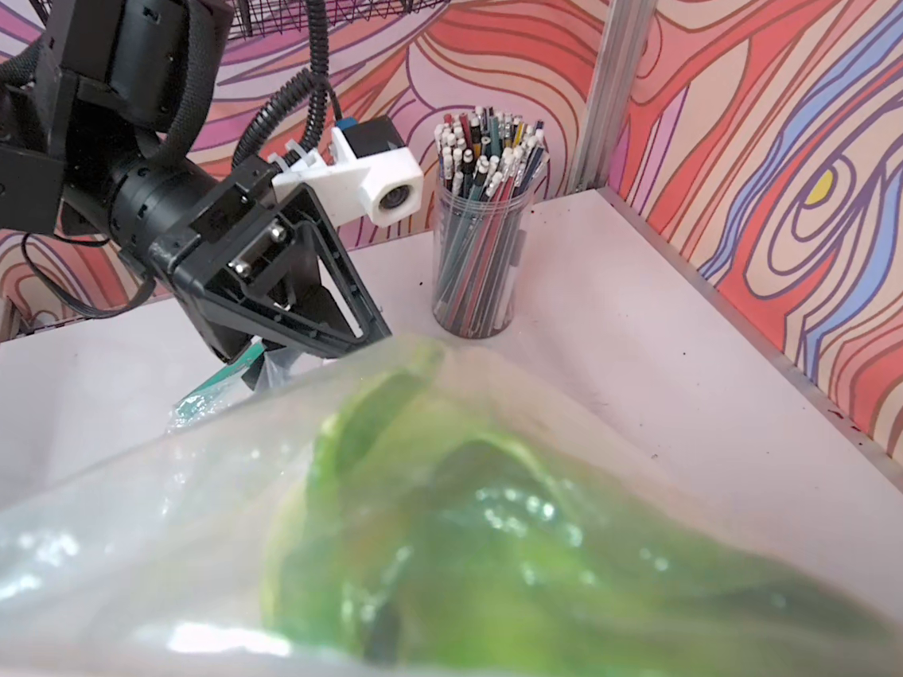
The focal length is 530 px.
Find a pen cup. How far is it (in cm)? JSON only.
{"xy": [480, 229], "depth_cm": 45.0}
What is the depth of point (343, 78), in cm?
54.7
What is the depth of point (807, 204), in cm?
48.6
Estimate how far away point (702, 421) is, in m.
0.47
